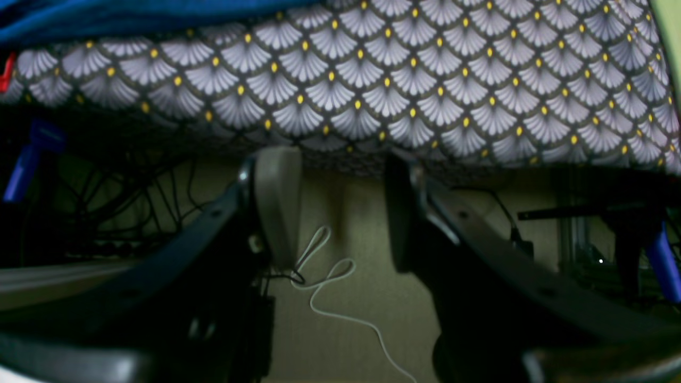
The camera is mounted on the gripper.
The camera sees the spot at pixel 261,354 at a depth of 32 inches.
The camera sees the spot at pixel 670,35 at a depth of 9 inches.
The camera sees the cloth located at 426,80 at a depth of 8 inches.
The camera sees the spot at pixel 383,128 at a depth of 8 inches.
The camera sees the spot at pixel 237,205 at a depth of 3 inches.
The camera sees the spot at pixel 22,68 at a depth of 7 inches.
